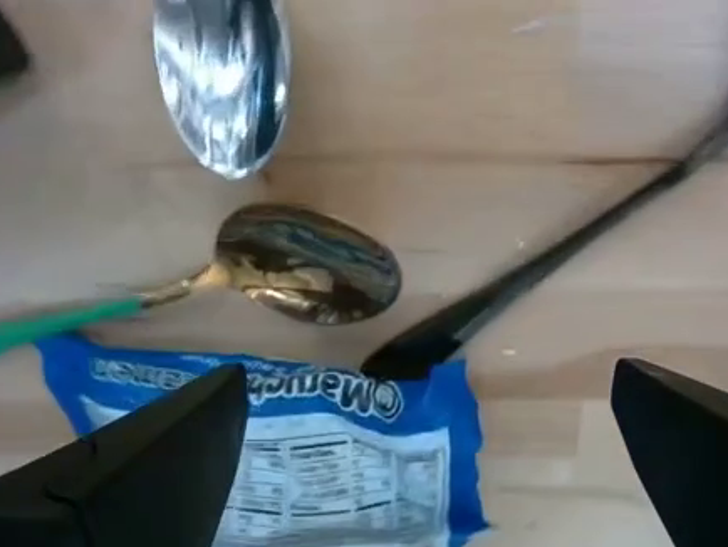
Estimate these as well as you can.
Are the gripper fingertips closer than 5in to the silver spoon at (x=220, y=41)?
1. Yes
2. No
1
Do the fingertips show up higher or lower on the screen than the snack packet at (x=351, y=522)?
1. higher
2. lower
1
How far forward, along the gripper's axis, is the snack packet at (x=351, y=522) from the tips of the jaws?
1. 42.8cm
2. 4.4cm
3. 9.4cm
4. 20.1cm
2
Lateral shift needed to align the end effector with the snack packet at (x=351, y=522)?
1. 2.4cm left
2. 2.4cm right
1
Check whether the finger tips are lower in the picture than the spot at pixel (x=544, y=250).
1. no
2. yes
2
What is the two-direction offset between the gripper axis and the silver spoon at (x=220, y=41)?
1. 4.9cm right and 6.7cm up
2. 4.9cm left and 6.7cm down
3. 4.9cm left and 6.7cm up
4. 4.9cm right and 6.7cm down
3
